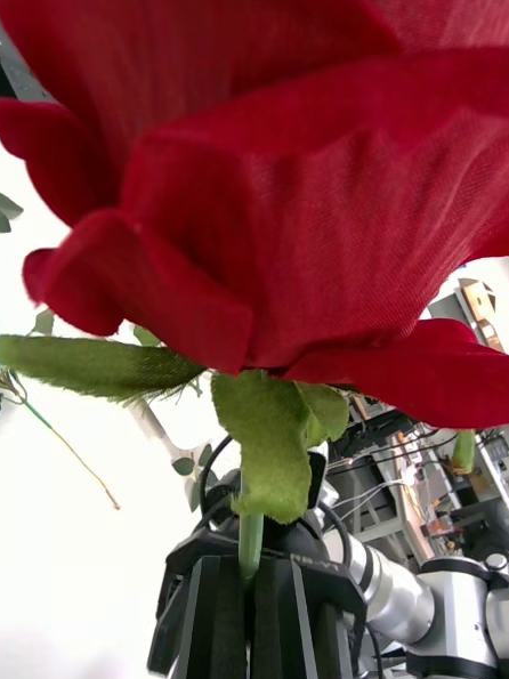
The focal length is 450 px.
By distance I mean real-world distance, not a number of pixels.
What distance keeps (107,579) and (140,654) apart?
9.1cm

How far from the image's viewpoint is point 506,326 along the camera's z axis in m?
4.608

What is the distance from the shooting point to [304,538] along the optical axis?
0.959 ft

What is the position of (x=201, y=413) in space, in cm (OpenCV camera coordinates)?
(-9.4, 13.2, 79.3)

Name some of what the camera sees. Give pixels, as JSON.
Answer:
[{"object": "red flower", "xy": [274, 175]}]

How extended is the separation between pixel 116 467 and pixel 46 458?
115 mm

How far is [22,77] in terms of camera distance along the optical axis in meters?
2.052

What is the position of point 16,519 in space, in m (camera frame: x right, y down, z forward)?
(-0.233, 0.177, 0.430)

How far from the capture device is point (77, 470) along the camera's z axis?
0.528m

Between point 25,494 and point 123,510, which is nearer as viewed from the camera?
point 25,494

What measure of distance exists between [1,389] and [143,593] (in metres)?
0.295

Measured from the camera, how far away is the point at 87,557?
485 mm

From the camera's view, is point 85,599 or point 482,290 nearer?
point 85,599

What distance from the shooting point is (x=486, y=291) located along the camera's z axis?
4.659 metres

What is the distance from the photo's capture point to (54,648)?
0.406m

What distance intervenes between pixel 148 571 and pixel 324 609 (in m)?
0.397

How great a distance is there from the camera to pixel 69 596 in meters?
0.443

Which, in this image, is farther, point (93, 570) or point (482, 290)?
point (482, 290)
